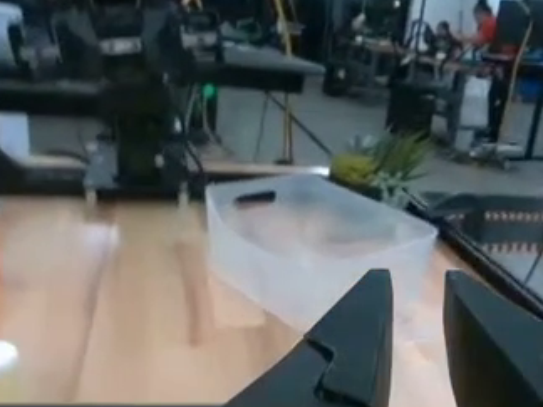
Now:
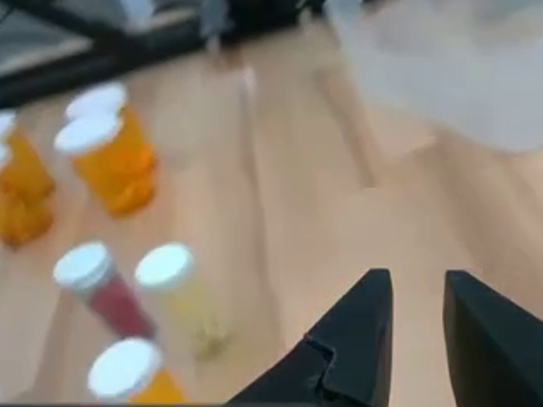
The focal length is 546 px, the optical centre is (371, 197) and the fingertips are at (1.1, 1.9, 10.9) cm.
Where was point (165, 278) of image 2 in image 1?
out of view
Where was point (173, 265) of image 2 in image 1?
out of view
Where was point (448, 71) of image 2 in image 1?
[287, 266]
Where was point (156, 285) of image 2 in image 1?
out of view
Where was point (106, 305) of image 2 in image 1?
out of view
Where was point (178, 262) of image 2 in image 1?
[5, 356]
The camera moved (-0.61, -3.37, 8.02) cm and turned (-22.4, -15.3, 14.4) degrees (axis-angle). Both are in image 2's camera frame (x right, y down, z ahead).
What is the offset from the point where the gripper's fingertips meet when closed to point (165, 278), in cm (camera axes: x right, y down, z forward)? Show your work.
In image 1: out of view, so can't triangulate
Estimated depth: about 25.0 cm
Right of the camera = (x - centre x) * depth / focal length = (165 - 371) * 25.0 / 546 = -9.4 cm
Down from the camera = (y - centre y) * depth / focal length = (278 - 197) * 25.0 / 546 = 3.7 cm
Offset = (right, down, depth) - fingertips = (-9.4, 3.7, 25.0) - (1.1, 1.9, 10.9) = (-10.5, 1.8, 14.1) cm
Would the fingertips close on that exact spot? no
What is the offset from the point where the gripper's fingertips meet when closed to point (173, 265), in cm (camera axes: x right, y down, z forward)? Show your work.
In image 1: out of view, so can't triangulate
Estimated depth: about 25.6 cm
Right of the camera = (x - centre x) * depth / focal length = (173 - 371) * 25.6 / 546 = -9.3 cm
Down from the camera = (y - centre y) * depth / focal length = (265 - 197) * 25.6 / 546 = 3.2 cm
Offset = (right, down, depth) - fingertips = (-9.3, 3.2, 25.6) - (1.1, 1.9, 10.9) = (-10.4, 1.3, 14.7) cm
Would the fingertips close on that exact spot? no
